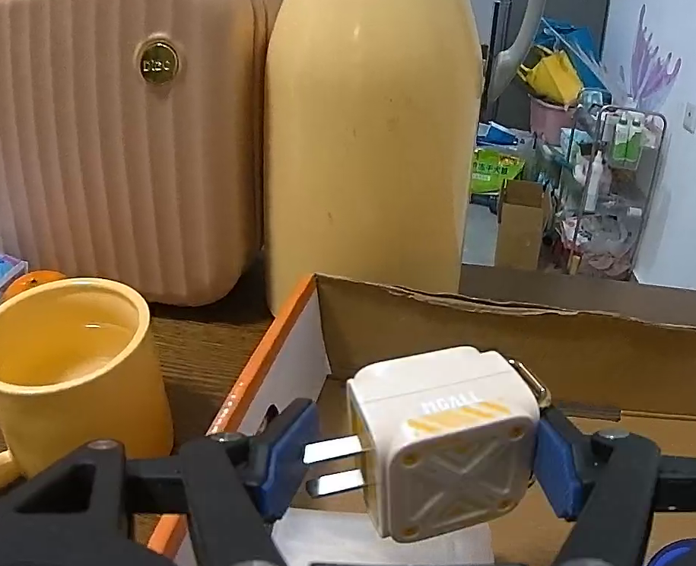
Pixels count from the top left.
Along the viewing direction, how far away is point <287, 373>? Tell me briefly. It's roughly 0.27 metres from the lens.
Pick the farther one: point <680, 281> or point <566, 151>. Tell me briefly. That would be point <566, 151>.
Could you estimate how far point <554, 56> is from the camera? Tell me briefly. About 2.23 metres from the camera.
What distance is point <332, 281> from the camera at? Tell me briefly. It's 0.31 metres away.
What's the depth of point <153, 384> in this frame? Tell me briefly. Depth: 0.25 metres.
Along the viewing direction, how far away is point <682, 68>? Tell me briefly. I'd estimate 1.52 metres.
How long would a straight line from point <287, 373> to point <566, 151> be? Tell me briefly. About 2.07 metres, straight-line.
